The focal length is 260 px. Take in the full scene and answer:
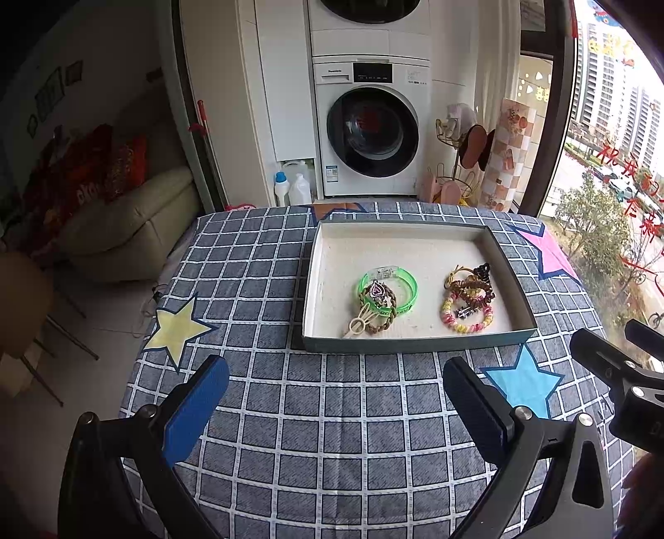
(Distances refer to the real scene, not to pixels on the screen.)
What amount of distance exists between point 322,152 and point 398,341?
1.339 metres

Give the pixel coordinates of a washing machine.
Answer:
[369, 137]

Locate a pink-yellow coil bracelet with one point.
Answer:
(466, 327)

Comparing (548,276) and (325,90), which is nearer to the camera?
(548,276)

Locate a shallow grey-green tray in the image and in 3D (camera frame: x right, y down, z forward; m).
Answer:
[415,345], at (0.088, 0.067, 0.265)

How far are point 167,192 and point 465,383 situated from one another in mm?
1255

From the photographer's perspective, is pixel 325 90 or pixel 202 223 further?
pixel 325 90

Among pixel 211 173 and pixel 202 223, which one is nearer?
pixel 202 223

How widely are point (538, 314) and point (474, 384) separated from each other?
34.5cm

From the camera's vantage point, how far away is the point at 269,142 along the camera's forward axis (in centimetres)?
121.6

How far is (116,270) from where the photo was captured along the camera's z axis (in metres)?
0.966

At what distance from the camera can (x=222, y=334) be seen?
31.2 cm

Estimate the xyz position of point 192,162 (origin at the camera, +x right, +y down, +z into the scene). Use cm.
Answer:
(-71.5, -60.9, 104.0)

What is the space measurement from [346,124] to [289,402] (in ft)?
4.290

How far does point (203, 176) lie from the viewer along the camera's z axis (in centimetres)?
109.3

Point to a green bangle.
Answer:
(411, 285)

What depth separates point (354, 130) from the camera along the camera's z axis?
1.164 m

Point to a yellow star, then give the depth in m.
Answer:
(179, 327), 0.321 m

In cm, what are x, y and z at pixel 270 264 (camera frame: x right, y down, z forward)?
(-10.0, -3.0, 39.4)

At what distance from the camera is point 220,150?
0.956m

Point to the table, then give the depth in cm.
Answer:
[332, 435], 22.6 cm

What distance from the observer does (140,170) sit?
1.064 meters

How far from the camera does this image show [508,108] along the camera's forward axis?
2.153ft
